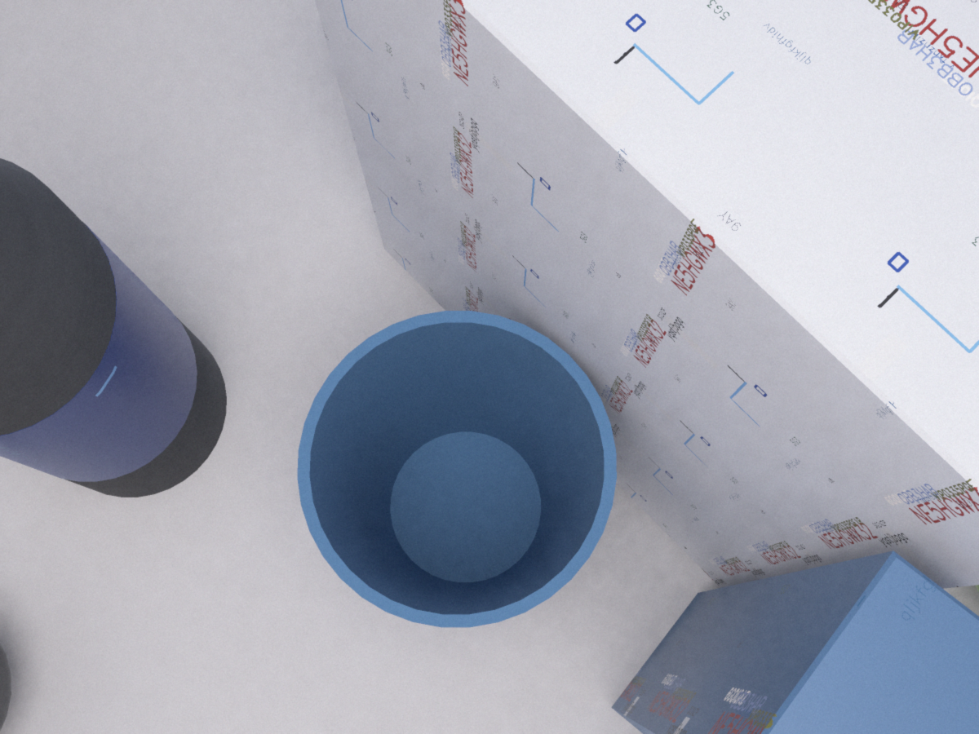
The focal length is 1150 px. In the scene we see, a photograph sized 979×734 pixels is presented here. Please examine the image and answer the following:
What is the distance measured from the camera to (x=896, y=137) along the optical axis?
0.172 m

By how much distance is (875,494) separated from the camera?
194mm

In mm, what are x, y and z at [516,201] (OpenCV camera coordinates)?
(5, -33, 232)

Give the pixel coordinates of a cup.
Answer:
(457, 469)

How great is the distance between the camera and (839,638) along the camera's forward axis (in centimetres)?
18.3

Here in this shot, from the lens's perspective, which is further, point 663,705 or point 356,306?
point 356,306

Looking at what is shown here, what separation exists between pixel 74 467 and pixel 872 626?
0.215 meters

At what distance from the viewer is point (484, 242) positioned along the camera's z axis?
0.910 ft

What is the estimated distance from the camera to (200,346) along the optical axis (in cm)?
36.2

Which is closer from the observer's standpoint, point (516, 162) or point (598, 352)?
point (516, 162)

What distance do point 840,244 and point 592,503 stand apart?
0.430 feet

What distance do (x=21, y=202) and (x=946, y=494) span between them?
18.3cm

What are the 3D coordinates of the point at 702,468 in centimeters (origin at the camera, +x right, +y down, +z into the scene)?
(5.0, 2.4, 27.2)

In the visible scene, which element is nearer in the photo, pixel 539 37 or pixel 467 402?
pixel 539 37

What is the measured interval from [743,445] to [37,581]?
0.798 ft

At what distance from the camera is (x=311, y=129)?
403mm

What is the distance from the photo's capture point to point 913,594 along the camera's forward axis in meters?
0.185

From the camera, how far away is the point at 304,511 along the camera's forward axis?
0.908 ft
